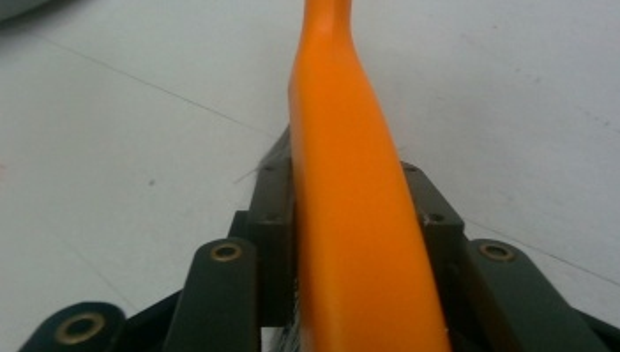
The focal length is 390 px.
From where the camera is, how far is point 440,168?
0.15 m

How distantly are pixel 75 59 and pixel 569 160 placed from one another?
0.967 feet

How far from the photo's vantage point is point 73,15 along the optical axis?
0.29m

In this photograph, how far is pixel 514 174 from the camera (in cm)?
14.2

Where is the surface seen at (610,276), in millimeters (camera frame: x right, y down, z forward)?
(91, 31, 118)

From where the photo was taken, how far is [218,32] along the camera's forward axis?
0.766 feet

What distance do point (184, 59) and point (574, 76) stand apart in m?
0.20

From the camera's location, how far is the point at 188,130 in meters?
0.20

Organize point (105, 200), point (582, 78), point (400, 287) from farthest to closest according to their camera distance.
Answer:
point (105, 200) → point (582, 78) → point (400, 287)

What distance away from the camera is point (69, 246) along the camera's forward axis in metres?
0.18

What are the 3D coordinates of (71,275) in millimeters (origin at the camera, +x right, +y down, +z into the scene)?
(-106, 44, 169)

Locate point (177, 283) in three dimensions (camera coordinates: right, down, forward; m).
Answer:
(-0.053, 0.043, 0.153)

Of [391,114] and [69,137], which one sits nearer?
[391,114]

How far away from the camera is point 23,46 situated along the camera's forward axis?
289mm

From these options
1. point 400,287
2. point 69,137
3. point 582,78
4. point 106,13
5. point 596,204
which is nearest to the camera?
point 400,287

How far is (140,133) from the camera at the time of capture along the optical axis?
0.20 metres

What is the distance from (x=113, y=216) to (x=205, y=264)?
135mm

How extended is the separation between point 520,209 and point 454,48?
84 millimetres

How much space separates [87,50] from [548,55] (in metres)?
0.28

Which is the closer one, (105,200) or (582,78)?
(582,78)

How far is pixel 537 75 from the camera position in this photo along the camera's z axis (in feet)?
0.53

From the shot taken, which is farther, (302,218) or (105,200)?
(105,200)
